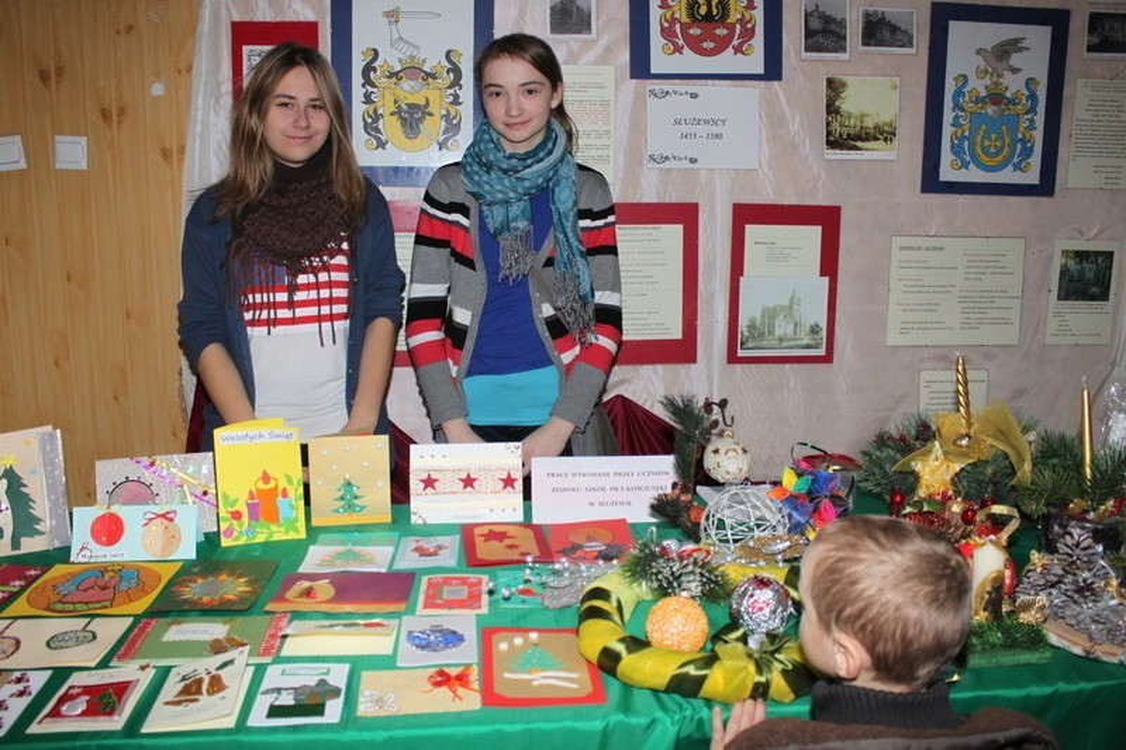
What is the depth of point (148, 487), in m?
1.71
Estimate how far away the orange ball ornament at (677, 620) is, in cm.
129.5
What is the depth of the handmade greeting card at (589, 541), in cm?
171.9
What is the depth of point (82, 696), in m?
1.17
